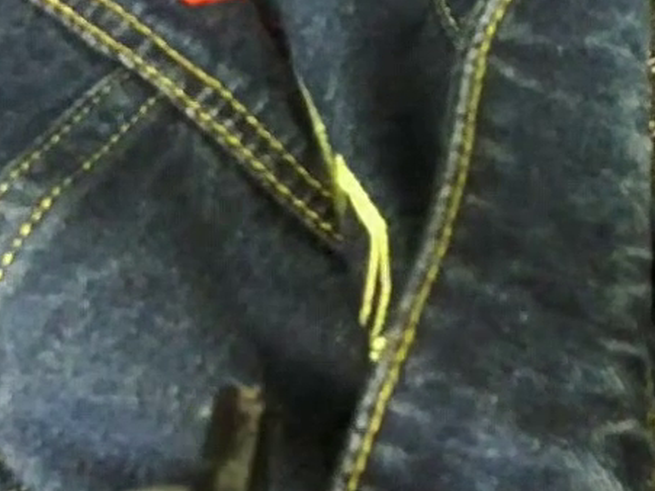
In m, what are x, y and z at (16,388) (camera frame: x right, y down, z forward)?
(-0.054, 0.025, 0.186)

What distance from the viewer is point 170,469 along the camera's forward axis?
0.576 feet

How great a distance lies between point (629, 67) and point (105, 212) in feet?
0.310

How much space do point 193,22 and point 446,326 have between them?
0.095 metres

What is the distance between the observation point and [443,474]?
0.152m

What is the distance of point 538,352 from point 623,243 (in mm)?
24

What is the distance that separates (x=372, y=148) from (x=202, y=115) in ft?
0.119

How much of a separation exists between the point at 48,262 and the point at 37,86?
39 millimetres

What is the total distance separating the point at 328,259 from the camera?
0.667 feet

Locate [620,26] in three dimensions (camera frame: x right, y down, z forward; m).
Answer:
(0.048, -0.036, 0.175)

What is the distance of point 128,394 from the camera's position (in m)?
0.180

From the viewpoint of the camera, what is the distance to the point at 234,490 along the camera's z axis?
12.6cm

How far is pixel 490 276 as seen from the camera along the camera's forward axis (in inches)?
6.26

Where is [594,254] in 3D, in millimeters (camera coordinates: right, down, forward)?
(41, 2, 165)

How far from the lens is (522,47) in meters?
0.168

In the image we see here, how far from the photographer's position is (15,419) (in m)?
0.185

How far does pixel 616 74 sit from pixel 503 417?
6.0 centimetres

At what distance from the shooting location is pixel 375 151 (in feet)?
0.646

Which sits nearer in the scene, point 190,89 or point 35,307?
point 35,307
